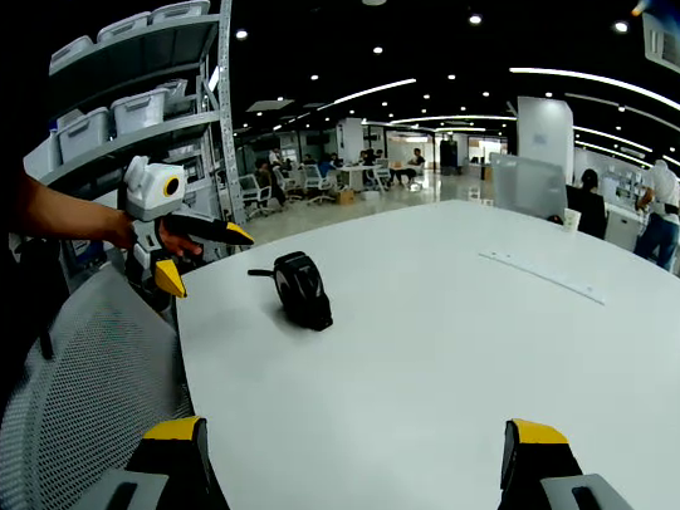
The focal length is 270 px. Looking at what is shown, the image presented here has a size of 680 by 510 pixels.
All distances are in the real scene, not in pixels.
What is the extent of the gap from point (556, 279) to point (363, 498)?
1.628ft

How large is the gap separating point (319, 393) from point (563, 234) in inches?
34.90

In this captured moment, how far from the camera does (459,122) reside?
4.772 metres

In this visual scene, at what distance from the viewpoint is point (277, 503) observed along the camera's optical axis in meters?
0.124

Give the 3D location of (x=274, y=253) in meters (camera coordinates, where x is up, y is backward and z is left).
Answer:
(0.006, -0.603, 0.151)

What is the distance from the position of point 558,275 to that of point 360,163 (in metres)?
5.025

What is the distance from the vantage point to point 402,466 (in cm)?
14.8

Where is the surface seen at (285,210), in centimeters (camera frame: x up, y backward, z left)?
(77.2, -445.6, 92.2)

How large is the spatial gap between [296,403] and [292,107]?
5.675m

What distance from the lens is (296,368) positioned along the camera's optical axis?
262 mm

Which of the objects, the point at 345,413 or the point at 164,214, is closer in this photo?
the point at 345,413

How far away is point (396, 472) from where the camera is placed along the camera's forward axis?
0.471 feet

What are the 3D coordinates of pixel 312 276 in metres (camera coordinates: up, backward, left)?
(-0.027, -0.324, 0.034)

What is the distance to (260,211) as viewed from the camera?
452.4 centimetres

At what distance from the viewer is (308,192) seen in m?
4.944

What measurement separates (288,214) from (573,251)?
3985mm

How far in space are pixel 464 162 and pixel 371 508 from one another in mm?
5847

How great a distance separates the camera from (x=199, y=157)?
1.744 meters

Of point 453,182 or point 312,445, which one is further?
point 453,182

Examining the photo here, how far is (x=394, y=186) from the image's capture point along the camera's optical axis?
500.4 cm

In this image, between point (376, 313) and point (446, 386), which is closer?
point (446, 386)

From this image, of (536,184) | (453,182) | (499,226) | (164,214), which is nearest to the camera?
(164,214)

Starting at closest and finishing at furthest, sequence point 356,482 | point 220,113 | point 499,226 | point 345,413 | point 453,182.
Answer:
point 356,482, point 345,413, point 499,226, point 220,113, point 453,182
